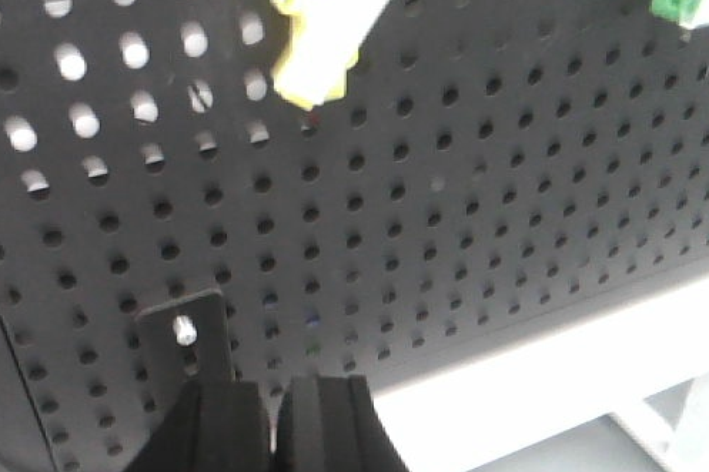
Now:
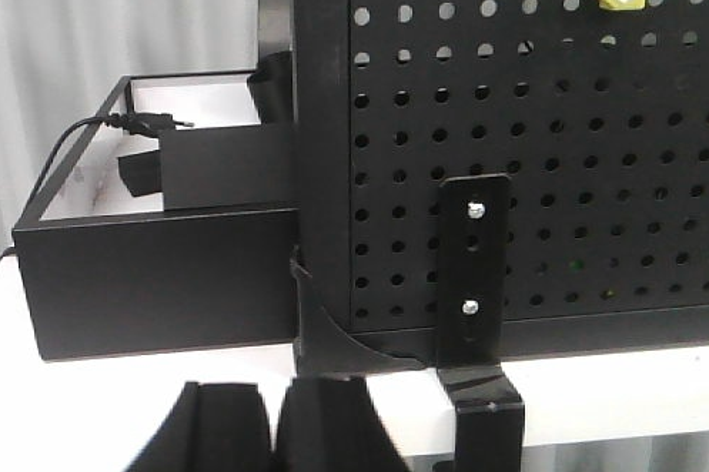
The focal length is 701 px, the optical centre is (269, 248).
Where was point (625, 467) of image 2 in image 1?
hidden
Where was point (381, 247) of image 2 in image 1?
[75, 397]
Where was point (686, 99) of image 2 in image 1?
[408, 169]
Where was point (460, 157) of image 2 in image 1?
[153, 282]
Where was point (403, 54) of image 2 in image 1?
[36, 184]
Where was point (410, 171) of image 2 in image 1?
[90, 312]
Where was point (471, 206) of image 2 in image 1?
[179, 332]
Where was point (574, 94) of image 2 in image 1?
[278, 190]
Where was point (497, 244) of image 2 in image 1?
[219, 355]
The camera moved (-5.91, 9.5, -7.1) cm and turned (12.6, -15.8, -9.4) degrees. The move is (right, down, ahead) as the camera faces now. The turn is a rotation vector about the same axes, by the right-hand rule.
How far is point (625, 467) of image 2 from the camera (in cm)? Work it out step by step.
In image 1: hidden, so can't triangulate
Estimated depth: about 122.7 cm
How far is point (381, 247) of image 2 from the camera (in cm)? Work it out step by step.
In image 1: (75, 397)
Lens distortion: small
Corrected for the turn = (75, 397) rotated by (-12.6, 15.8, 9.4) degrees = (232, 539)
Disparity in y = 539 - 247 = 292 px
Pixels from centre = 539 - 248 = 291 px
Depth = (focal length * move down - pixels from centre * move ahead) / disparity = (701 * 9.5 - 291 * (-7.1)) / 292 = (6659.5 - (-2066.1)) / 292 = 8725.6 / 292 = 29.9 cm
